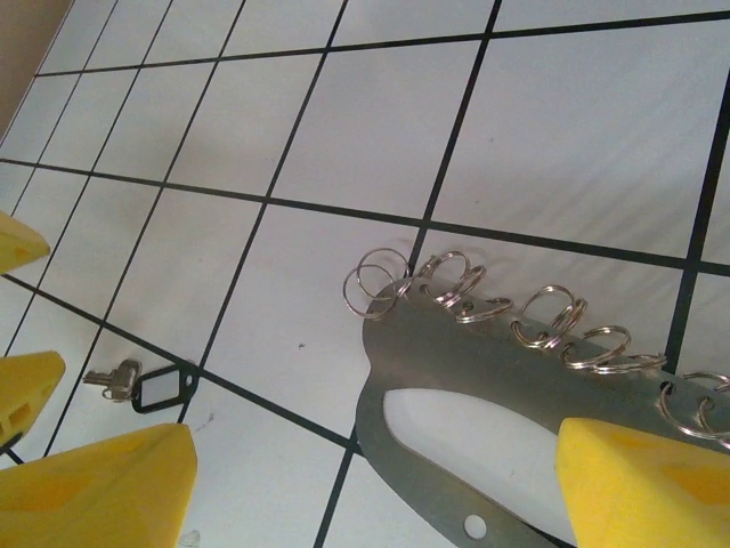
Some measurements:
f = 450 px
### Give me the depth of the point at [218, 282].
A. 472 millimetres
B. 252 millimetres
B.

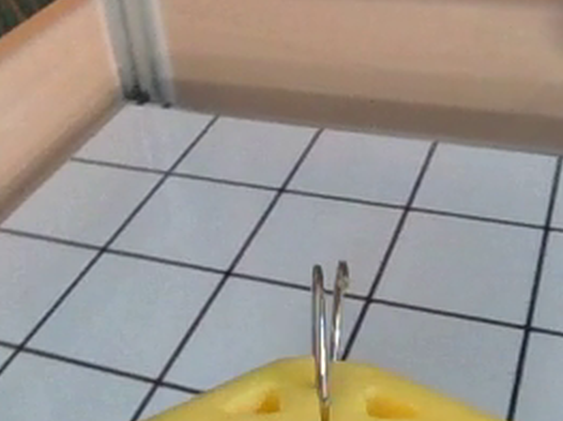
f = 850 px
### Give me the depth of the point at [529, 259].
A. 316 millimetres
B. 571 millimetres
B.

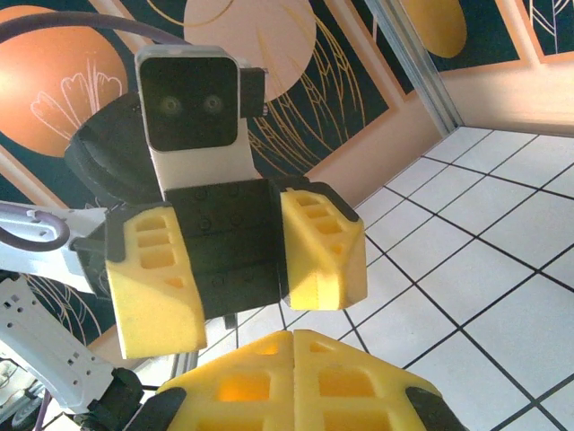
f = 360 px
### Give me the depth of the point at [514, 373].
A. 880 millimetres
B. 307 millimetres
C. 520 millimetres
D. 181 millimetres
B.

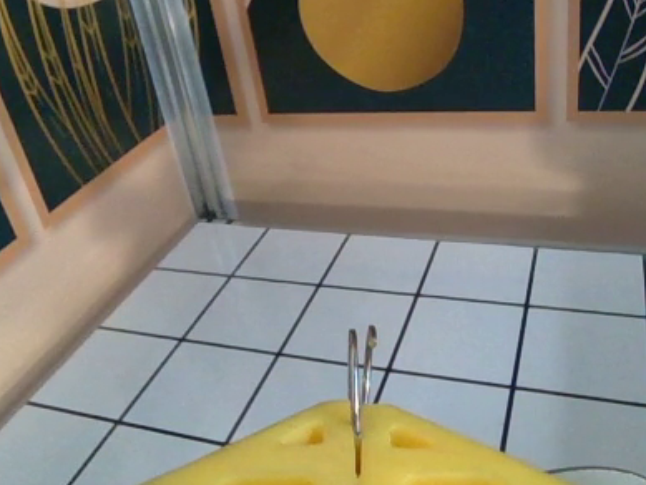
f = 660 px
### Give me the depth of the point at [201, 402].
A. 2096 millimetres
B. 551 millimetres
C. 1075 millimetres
B.

